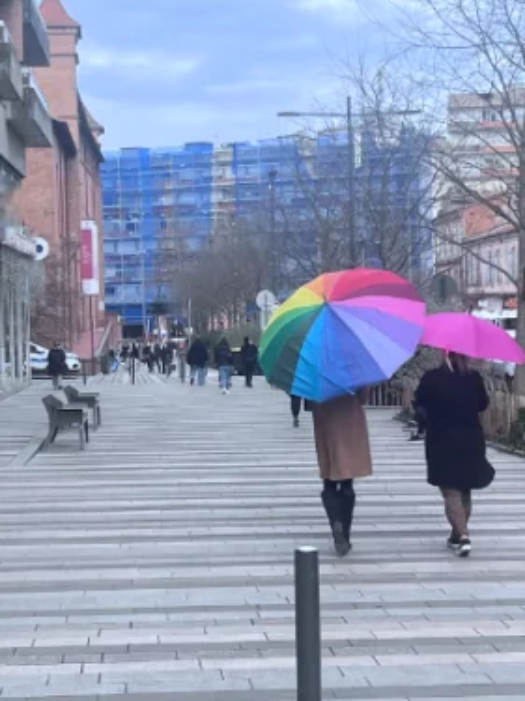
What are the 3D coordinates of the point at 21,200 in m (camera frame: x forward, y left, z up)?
(67.49, 10.75, 6.67)

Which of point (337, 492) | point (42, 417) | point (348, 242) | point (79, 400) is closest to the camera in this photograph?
point (337, 492)

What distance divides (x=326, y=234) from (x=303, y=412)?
11271mm

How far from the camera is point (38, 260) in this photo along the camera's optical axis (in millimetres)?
53471

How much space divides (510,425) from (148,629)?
42.6 feet

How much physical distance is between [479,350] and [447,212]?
22.2m

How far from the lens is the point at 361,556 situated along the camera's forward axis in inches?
444

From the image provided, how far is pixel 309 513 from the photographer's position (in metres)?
13.8

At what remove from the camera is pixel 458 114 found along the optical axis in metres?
28.7

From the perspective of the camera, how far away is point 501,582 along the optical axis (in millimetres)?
10086

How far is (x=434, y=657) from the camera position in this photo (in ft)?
25.9

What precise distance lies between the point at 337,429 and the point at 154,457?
9.50 m

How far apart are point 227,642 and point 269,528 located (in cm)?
453

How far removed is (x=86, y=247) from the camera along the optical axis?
78.8 metres

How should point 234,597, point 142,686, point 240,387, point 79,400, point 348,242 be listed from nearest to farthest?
1. point 142,686
2. point 234,597
3. point 79,400
4. point 348,242
5. point 240,387

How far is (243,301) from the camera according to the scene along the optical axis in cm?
7354

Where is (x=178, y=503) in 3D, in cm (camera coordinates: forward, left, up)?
(1466, 81, -147)

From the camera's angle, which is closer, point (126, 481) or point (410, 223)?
point (126, 481)

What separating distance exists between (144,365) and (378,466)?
60.3m

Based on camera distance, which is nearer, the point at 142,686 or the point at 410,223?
the point at 142,686

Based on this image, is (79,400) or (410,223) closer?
(79,400)

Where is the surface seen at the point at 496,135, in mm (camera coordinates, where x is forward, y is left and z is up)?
(27834, -4314, 3970)

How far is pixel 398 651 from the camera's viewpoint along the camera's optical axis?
8016mm
